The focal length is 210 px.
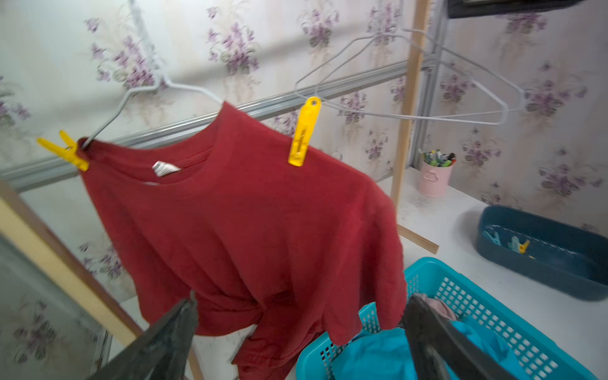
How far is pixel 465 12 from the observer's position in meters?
0.173

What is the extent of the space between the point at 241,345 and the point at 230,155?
17.71 inches

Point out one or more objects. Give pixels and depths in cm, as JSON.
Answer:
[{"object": "dark blue tray", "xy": [543, 273], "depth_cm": 48.3}]

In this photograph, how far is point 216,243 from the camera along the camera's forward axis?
32.9cm

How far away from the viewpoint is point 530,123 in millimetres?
613

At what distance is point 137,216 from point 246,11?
443mm

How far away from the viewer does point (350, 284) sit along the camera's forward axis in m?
0.264

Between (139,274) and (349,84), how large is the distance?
2.145ft

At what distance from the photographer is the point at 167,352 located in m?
0.077

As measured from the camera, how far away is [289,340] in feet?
1.162

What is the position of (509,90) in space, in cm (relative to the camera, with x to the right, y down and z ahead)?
(59.8, -27.1, 62.7)

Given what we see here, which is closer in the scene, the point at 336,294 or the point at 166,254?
the point at 336,294

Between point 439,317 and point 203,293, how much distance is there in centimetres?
41.8

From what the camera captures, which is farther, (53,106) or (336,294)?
(53,106)

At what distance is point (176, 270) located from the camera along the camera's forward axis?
35.3 centimetres

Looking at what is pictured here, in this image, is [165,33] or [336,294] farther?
[165,33]

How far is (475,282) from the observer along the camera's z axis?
1.702 feet

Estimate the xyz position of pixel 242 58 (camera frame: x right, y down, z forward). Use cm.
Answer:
(-14.5, -28.6, 49.0)
